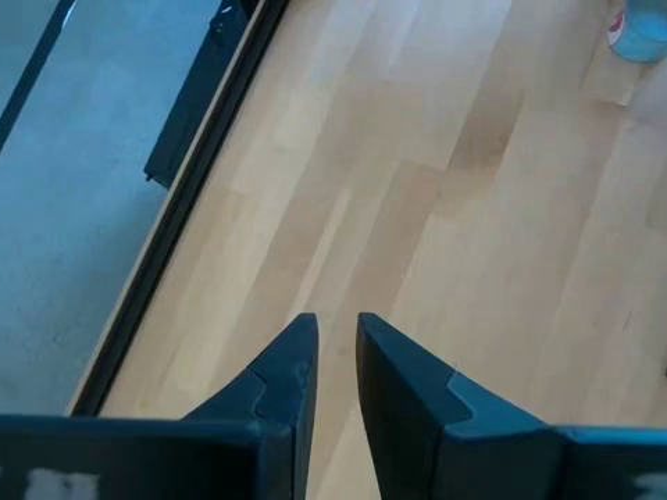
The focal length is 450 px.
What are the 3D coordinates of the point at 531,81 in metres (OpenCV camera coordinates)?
(0.205, -0.176, 0.488)

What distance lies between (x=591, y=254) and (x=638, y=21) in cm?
23.1

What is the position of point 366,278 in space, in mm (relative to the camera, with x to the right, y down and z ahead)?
(32, 29, 459)

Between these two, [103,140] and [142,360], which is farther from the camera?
[103,140]

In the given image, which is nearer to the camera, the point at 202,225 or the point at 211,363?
the point at 211,363

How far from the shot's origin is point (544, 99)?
1.583 feet

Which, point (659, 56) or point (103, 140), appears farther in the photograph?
point (103, 140)

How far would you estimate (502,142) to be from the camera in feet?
1.56

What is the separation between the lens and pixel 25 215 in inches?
54.94

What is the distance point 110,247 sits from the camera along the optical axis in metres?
1.34

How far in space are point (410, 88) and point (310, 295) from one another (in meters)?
0.25

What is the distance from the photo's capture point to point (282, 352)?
0.264 feet

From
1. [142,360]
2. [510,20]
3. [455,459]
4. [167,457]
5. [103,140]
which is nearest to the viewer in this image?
[167,457]

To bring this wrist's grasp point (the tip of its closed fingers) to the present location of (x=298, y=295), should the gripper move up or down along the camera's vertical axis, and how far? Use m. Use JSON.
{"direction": "down", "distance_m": 0.026}

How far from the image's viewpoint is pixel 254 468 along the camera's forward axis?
0.04m

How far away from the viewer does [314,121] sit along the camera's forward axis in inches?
19.66

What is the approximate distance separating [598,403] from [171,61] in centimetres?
150.8

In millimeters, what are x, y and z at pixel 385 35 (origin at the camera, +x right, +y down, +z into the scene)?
(57, -242, 514)

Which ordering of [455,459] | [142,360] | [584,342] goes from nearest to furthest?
[455,459] < [584,342] < [142,360]

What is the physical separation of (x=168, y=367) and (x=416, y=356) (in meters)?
0.43

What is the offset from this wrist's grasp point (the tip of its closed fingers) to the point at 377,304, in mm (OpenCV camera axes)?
(42, 34, 343)

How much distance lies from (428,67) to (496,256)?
8.58 inches

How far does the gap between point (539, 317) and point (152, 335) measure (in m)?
0.39

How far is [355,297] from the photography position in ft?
1.50

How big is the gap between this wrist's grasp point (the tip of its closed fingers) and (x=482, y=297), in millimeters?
366

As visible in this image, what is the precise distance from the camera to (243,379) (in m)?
0.07

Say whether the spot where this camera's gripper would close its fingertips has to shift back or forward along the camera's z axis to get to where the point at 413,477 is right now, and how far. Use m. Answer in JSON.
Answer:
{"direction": "back", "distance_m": 0.040}
